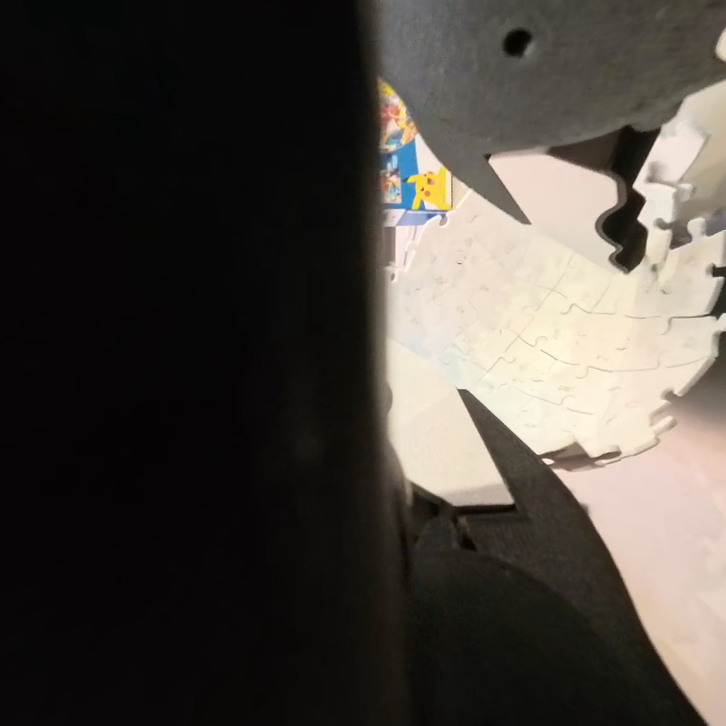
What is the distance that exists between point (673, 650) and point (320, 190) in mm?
218

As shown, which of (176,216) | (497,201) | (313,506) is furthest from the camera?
(497,201)

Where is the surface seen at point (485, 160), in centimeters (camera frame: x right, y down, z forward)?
(2.9, -4.8, 7.3)

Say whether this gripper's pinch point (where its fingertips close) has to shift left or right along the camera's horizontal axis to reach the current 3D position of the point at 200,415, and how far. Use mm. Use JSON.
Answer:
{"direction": "left", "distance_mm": 20}

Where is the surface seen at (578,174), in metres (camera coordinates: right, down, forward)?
(0.047, -0.041, 0.067)

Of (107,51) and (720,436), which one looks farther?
(720,436)

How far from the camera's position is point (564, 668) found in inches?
1.57

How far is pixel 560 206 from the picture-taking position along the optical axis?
0.083 m

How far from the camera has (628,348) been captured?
13.1cm

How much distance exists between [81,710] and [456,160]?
0.379ft

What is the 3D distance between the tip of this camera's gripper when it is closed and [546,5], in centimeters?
11.4

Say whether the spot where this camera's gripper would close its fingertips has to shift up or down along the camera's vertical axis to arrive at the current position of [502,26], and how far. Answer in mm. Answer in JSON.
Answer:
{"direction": "up", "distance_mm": 34}

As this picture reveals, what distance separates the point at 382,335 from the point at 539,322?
0.306 ft

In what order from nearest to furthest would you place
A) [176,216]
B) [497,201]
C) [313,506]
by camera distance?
[176,216], [313,506], [497,201]

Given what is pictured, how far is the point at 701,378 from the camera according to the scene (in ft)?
0.377

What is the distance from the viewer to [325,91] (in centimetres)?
3.8

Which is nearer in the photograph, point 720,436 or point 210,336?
point 210,336

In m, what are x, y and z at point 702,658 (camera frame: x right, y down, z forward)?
(0.132, 0.115, 0.119)

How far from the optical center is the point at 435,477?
0.068m

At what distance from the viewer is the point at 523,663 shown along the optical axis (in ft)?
0.132

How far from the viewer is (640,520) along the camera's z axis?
14.0 cm

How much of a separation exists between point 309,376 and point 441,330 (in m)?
0.150

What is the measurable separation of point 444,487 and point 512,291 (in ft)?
0.472

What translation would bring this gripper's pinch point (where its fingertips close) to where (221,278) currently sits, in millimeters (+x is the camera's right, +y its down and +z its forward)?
(-18, 0, -105)

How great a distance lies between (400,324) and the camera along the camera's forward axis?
0.174m

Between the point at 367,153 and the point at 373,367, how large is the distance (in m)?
0.053

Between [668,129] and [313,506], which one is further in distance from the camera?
[668,129]
